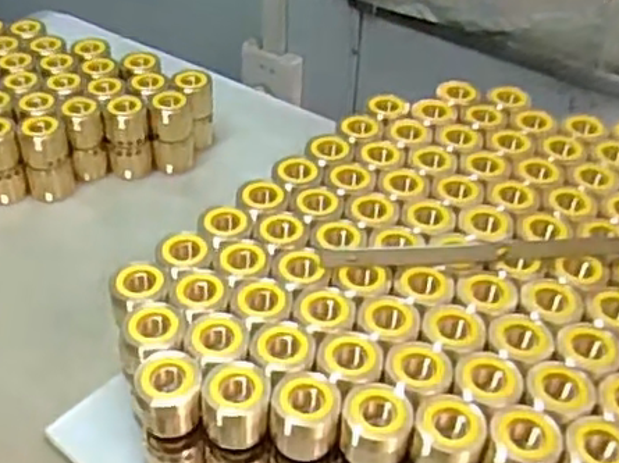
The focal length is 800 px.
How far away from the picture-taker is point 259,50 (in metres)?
1.061

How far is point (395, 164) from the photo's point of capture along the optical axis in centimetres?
65.5

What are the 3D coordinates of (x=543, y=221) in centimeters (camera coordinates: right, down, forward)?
(17.1, -0.7, 59.5)

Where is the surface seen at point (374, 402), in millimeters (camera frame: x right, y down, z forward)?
(38, 100, 469)

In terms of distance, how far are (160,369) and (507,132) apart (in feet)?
1.216

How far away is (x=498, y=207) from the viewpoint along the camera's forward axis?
24.34 inches

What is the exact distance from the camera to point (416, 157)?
664mm

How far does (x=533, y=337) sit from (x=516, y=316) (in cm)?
2.2

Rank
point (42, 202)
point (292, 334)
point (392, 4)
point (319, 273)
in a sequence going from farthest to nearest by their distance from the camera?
point (392, 4)
point (42, 202)
point (319, 273)
point (292, 334)

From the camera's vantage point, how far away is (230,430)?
1.584 ft

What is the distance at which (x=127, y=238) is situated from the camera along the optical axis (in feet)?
2.346

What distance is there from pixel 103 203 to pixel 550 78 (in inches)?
18.82

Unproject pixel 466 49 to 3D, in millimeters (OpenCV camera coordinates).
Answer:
(174, -202, 899)

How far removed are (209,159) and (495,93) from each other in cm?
28.1

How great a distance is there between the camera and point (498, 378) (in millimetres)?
489

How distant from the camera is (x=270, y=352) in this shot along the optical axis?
50.2 cm

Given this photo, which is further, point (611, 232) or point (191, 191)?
point (191, 191)

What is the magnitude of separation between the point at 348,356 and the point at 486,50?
1.652 feet

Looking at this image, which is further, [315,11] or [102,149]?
[315,11]

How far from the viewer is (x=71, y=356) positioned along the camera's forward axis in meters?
0.616

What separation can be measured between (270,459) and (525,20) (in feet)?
1.781

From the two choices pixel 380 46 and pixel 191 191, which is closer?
pixel 191 191

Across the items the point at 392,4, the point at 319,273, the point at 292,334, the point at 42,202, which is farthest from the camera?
the point at 392,4
